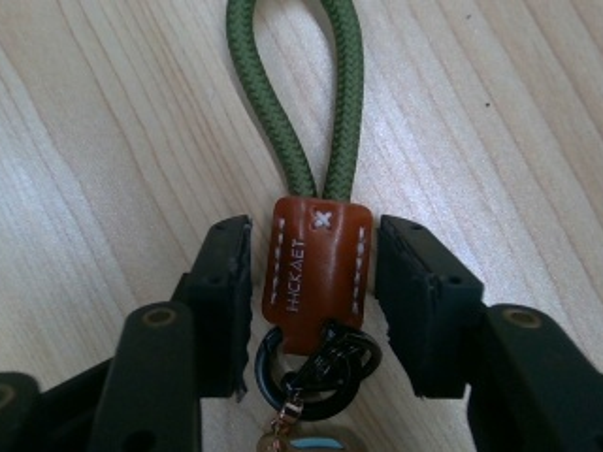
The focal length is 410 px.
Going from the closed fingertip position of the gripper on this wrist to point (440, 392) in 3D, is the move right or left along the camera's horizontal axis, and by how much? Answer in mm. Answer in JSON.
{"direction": "right", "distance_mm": 23}

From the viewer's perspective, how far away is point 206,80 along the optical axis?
0.364 feet

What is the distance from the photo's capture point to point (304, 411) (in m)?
0.11

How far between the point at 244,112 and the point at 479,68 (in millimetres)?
64

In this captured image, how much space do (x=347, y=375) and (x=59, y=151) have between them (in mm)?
97

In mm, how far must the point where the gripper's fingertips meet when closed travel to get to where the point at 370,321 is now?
24

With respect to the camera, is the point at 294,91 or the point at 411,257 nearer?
the point at 411,257

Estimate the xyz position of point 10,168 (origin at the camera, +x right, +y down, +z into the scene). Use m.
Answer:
(-0.082, -0.016, 0.111)

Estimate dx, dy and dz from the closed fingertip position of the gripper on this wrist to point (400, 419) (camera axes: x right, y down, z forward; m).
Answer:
(0.024, 0.046, 0.000)

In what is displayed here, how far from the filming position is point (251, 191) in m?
0.11

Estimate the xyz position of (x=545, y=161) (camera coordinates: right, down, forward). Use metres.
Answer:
(0.065, -0.017, 0.112)

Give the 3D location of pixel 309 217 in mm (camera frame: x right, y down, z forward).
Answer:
(2, -2, 92)

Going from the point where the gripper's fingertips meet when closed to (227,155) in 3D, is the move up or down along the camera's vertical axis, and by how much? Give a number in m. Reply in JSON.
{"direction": "up", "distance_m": 0.026}

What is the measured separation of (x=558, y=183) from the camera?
4.41 inches

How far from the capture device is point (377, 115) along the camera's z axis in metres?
0.11

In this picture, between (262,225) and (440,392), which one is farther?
(262,225)

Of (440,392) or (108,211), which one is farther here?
(108,211)

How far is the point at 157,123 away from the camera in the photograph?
111mm

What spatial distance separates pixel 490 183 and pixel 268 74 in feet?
0.22

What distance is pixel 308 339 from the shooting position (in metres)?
0.10

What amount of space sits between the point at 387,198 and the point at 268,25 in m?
0.06

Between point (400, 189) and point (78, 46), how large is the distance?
0.10 meters

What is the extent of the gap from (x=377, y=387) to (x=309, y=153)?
6.6 centimetres

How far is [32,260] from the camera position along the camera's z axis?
0.11m

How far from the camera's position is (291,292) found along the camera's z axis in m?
0.10
